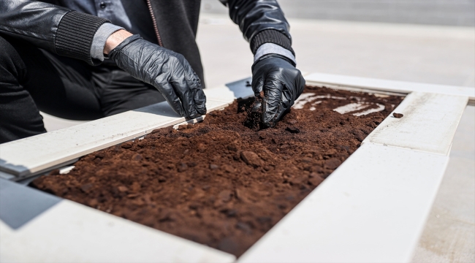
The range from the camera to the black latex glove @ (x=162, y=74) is 93.6 centimetres.
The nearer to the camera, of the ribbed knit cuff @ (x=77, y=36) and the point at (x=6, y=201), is the point at (x=6, y=201).
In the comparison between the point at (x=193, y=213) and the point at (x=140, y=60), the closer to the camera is the point at (x=193, y=213).
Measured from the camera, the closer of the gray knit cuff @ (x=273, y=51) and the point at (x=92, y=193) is the point at (x=92, y=193).
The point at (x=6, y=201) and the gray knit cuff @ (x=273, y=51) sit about 58.5 centimetres from each other.
